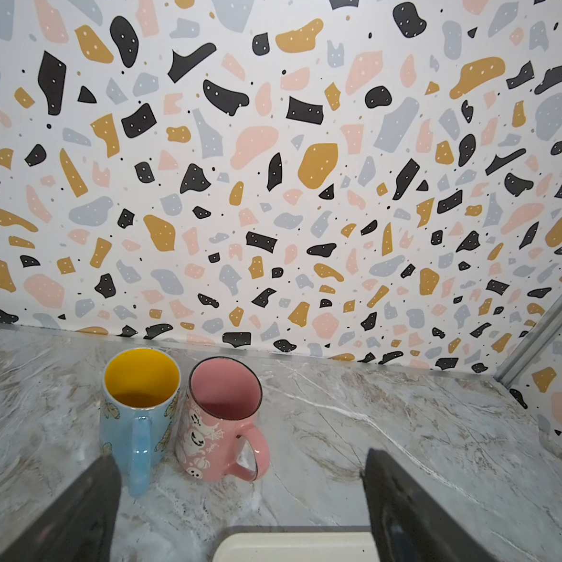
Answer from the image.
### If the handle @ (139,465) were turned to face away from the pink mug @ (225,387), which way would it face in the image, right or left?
left

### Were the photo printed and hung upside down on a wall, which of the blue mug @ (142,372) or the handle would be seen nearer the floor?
the blue mug

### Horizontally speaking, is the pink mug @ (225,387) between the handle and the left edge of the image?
no

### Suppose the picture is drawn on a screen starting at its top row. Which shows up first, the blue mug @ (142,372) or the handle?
the blue mug

